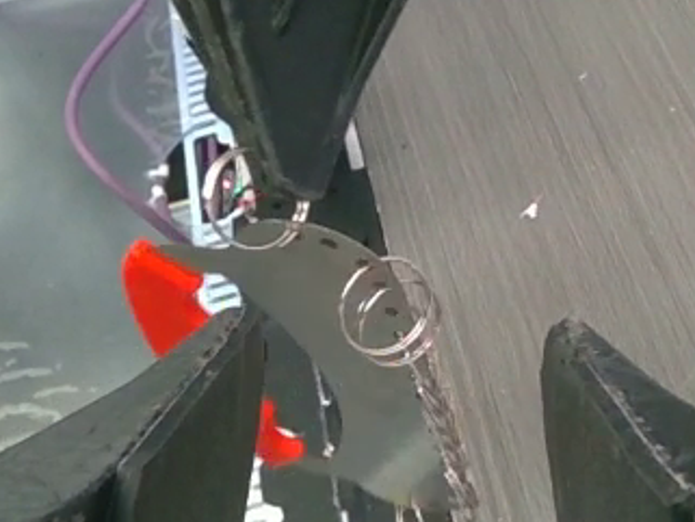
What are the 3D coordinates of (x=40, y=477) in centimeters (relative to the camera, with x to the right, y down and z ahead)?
(-2.7, 1.9, 8.6)

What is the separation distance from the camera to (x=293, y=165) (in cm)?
20.4

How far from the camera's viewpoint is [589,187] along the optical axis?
61.4 centimetres

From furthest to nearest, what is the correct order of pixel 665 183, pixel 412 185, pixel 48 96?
pixel 48 96, pixel 412 185, pixel 665 183

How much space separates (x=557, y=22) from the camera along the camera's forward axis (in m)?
0.695

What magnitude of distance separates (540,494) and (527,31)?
0.353 m

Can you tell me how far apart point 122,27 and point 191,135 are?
145 mm

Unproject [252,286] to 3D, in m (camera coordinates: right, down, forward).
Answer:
(-0.022, 0.006, 0.226)

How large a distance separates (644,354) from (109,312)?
347 mm

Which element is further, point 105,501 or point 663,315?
point 663,315

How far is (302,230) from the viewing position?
0.213 meters

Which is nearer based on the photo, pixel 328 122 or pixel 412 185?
pixel 328 122

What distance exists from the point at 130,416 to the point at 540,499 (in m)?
0.450

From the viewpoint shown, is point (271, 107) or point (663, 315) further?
point (663, 315)

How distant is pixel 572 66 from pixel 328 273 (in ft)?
1.652

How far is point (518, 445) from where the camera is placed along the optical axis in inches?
21.07

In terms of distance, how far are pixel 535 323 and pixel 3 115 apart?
457 millimetres

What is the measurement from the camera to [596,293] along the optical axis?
0.573m

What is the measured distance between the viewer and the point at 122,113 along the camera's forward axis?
735mm

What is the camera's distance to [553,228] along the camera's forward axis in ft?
1.982

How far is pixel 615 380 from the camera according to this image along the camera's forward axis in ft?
0.363

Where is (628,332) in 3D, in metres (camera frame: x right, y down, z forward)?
(0.170, 0.043, 0.556)

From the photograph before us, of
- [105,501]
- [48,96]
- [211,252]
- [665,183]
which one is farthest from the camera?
[48,96]
